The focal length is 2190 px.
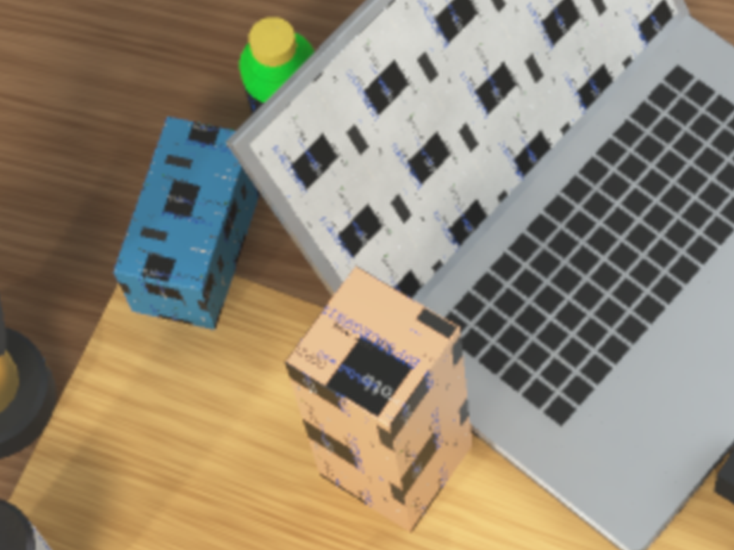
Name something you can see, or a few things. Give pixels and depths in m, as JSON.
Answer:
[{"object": "box", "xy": [187, 227], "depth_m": 1.460}]

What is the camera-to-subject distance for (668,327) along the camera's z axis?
1467mm

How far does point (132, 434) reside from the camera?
1480mm

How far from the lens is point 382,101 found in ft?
4.605

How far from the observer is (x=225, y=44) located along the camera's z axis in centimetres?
159.6

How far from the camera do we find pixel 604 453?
143.5 centimetres

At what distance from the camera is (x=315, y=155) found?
1384mm

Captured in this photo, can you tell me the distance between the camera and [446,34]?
1419 millimetres

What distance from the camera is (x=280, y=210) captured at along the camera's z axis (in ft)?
4.531
